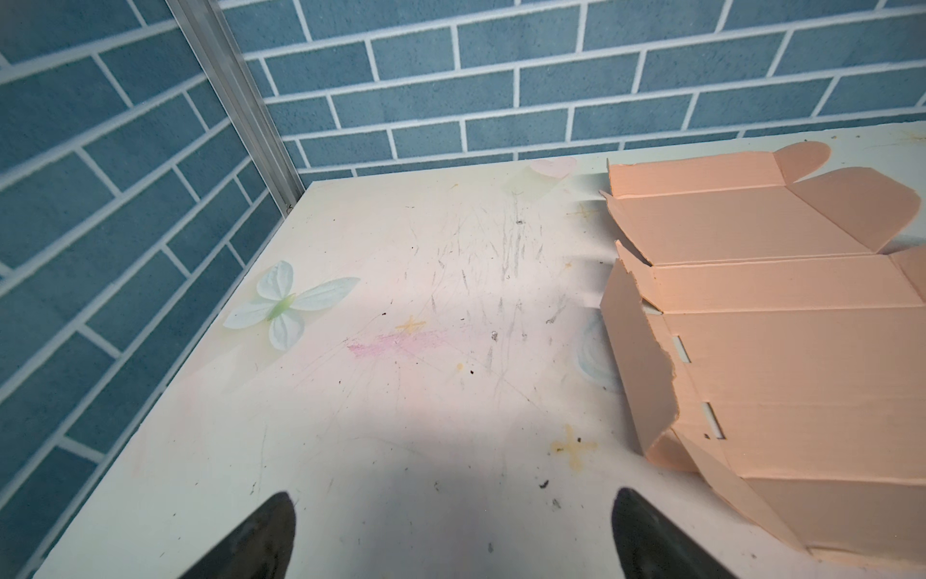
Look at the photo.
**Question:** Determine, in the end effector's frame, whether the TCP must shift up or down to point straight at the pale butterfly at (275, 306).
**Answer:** down

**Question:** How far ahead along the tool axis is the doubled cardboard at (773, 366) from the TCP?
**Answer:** around 10 cm

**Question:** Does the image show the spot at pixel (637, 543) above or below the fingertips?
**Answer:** below

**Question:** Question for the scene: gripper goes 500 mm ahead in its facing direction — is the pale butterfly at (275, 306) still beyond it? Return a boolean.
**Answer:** false

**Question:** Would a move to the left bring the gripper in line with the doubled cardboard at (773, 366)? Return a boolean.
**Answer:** false

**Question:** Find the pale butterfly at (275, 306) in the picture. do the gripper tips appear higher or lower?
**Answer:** lower

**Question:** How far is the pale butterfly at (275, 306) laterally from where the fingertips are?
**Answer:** left: 16 cm

